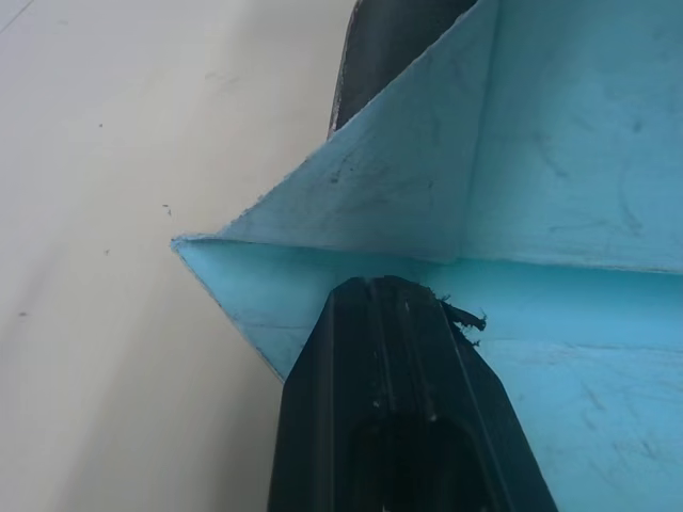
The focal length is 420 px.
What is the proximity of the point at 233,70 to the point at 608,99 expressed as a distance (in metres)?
0.136

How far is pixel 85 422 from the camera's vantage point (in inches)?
3.95

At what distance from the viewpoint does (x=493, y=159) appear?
0.237ft

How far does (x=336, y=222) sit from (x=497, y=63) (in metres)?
0.039

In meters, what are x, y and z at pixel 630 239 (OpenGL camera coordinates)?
(0.056, 0.003, -0.081)

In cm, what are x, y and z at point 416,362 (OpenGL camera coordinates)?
(1.1, -1.6, -6.2)

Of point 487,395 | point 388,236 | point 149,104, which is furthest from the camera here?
point 149,104

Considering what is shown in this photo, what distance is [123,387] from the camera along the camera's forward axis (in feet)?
0.335

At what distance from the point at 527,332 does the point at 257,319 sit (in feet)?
0.195

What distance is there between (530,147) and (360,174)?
0.029 meters

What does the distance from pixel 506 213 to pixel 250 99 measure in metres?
0.107

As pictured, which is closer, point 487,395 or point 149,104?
point 487,395

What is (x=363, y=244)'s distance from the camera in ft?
0.292

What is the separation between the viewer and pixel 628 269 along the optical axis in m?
0.086

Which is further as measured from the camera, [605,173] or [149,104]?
[149,104]

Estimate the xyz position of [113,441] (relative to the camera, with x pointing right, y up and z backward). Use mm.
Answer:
(-54, -44, -97)

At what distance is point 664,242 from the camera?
0.263 ft

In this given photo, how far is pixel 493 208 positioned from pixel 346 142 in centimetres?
3.2

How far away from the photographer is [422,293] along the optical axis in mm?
73

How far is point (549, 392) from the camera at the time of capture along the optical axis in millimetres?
86

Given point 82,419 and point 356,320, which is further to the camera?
point 82,419

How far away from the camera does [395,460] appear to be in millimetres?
56

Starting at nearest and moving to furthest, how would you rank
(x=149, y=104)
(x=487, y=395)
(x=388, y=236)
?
(x=487, y=395)
(x=388, y=236)
(x=149, y=104)
